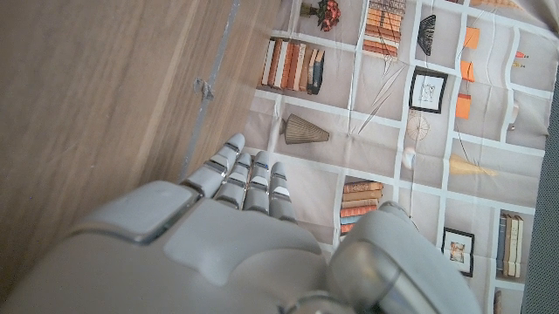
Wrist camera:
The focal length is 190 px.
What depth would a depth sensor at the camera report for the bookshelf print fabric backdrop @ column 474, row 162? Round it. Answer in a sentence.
In camera coordinates, the bookshelf print fabric backdrop @ column 474, row 162 has a depth of 55 cm.

